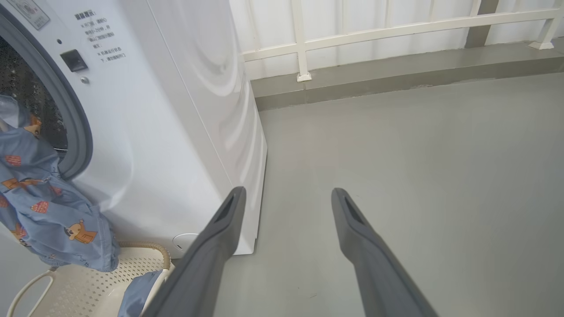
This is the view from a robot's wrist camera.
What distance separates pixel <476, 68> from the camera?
Roughly 91.3 centimetres.
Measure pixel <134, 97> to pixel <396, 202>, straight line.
Roughly 58.0 centimetres.
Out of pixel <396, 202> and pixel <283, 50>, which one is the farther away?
Pixel <283, 50>.
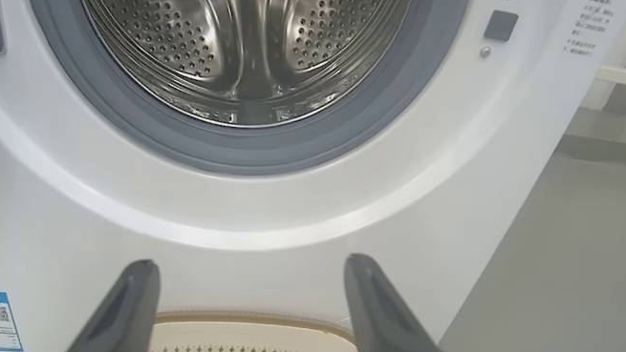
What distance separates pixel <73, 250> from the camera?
Roughly 43.6 centimetres.
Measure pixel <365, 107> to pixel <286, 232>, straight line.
Roughly 15.0 centimetres.
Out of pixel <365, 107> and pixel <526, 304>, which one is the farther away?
Pixel <526, 304>.
